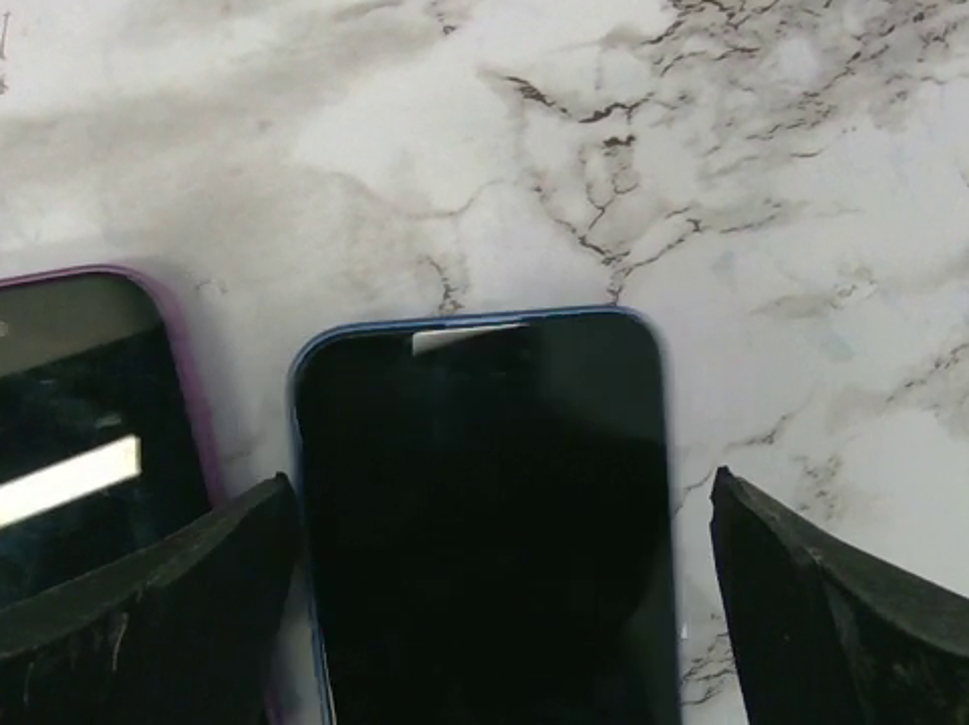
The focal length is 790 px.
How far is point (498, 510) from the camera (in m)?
0.156
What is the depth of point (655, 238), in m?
0.170
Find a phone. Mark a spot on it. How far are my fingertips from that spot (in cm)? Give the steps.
Where the fingertips would meet: at (502, 496), depth ≈ 14.9 cm
Phone: at (482, 456), depth ≈ 15.4 cm
Ahead = object depth − fingertip depth = 15.4 − 14.9 = 0.5 cm
Right of the fingertips ≈ -0.4 cm
Down from the fingertips ≈ -0.7 cm
Distance = √(ahead² + right² + down²) = √(0.5² + (-0.4)² + (-0.7)²) = 0.9 cm
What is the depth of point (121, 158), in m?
0.145
